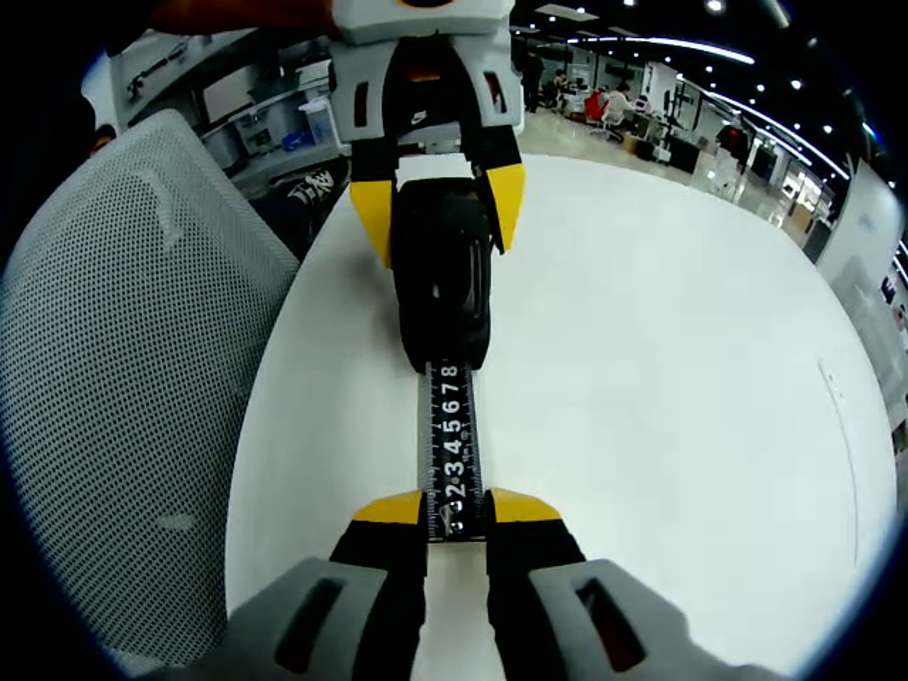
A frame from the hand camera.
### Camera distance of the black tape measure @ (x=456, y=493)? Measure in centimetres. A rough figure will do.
approx. 11 centimetres

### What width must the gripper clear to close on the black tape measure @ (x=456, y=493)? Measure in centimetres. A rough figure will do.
approx. 2 centimetres

